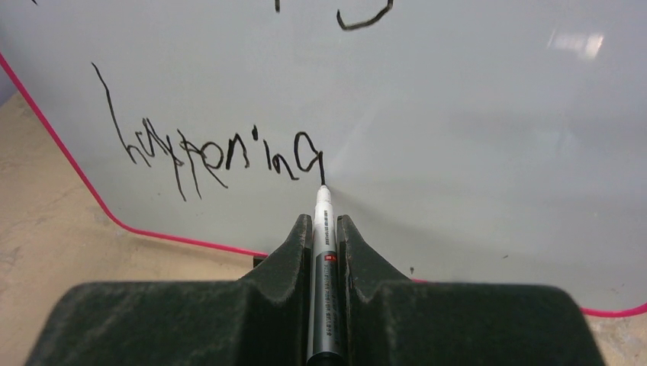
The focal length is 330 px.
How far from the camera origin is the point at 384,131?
0.171 m

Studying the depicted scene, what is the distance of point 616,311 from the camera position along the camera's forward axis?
0.205m

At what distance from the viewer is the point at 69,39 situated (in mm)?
189

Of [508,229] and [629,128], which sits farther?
[508,229]

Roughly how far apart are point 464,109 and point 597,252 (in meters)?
0.116

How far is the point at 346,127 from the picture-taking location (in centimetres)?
17.5

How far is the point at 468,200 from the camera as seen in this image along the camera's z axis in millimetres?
183

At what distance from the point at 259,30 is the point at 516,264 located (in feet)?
0.649

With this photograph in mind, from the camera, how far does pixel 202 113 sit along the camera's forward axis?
197 mm

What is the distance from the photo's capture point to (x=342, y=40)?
147mm

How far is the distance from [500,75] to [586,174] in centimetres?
6.7

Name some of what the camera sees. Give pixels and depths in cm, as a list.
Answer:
- board (458, 114): 15.4 cm

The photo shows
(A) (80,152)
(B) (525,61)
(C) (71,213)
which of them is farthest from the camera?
(C) (71,213)

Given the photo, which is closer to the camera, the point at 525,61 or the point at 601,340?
the point at 525,61

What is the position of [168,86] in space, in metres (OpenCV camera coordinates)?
(-0.094, -0.059, 0.191)

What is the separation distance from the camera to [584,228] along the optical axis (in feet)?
0.571

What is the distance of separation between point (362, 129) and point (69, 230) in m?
0.343

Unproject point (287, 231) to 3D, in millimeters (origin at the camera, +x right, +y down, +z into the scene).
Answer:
(-31, 32, 245)
